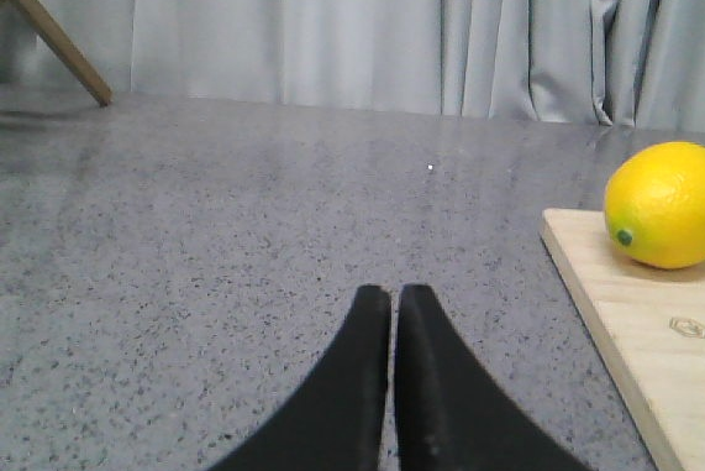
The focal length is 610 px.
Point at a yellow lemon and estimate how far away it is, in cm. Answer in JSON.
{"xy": [673, 205], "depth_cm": 31.7}
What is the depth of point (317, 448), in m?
0.064
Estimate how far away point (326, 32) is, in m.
0.722
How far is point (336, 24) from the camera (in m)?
0.718
